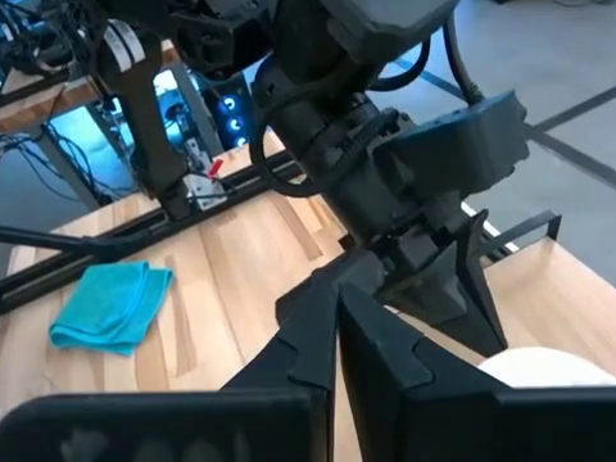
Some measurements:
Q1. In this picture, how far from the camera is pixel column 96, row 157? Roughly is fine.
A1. ~1.91 meters.

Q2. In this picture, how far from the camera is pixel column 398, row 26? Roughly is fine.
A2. ~0.16 meters.

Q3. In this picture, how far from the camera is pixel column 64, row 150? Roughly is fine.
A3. ~1.62 meters.

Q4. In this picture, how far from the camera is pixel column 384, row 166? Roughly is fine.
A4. ~0.22 meters.

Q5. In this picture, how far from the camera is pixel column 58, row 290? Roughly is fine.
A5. ~0.72 meters.

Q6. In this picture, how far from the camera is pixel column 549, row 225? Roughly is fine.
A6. ~0.37 meters.

